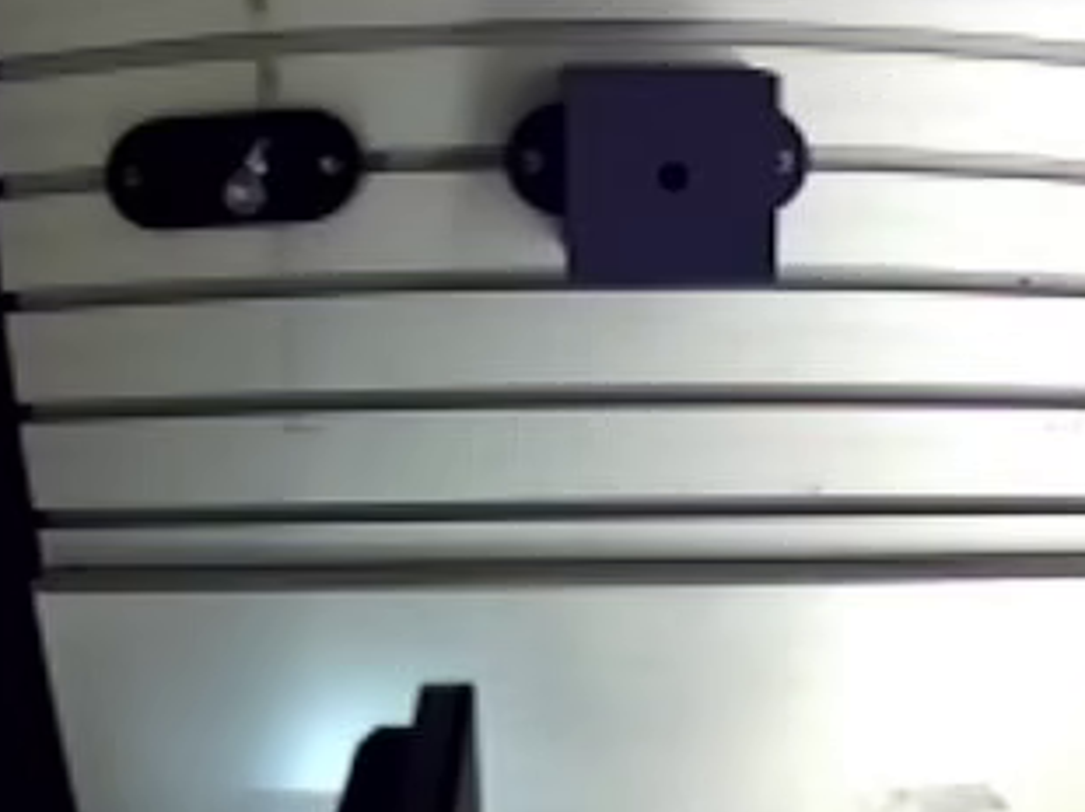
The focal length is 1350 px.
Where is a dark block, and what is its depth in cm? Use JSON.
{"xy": [726, 117], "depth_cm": 44.5}
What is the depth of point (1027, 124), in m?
0.511
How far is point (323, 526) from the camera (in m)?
0.577
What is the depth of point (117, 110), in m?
0.505
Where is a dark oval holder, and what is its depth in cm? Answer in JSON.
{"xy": [162, 176], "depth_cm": 50.0}
